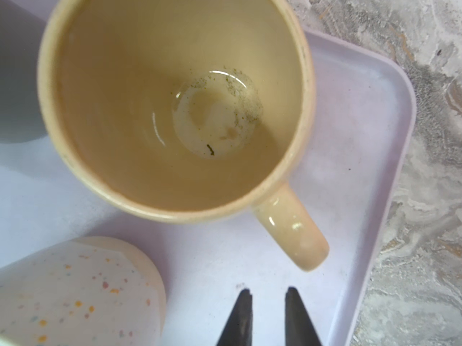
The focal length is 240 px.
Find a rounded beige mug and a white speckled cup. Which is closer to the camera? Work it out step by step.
Rounded beige mug: at (177, 85), depth ≈ 14.7 cm
White speckled cup: at (59, 320), depth ≈ 8.6 cm
Comparison: 8.6 < 14.7
Answer: white speckled cup
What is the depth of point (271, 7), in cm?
8.0
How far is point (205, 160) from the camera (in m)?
0.155
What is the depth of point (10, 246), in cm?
16.0
